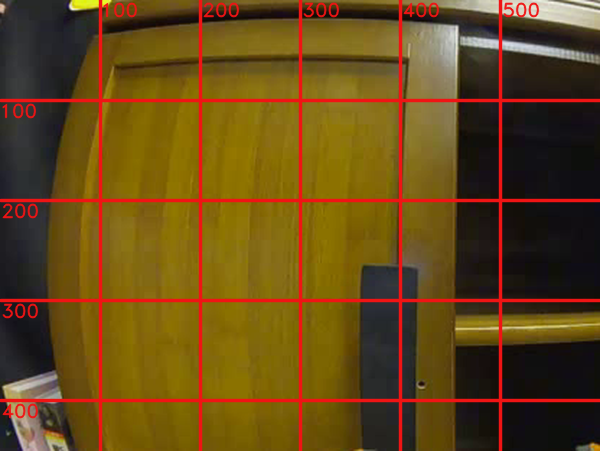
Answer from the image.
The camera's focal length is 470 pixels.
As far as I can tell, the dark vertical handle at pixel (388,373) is twenty-two centimetres from the camera.
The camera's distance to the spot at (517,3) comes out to twenty-seven centimetres.
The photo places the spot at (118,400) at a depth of twenty-nine centimetres.
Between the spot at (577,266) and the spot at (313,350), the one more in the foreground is the spot at (313,350).
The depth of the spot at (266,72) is thirty centimetres.
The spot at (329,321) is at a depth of twenty-seven centimetres.
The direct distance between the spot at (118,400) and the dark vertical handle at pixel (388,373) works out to twenty centimetres.
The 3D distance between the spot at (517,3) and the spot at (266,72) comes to nineteen centimetres.
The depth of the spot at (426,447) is twenty-five centimetres.
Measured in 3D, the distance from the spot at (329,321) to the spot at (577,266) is forty-seven centimetres.
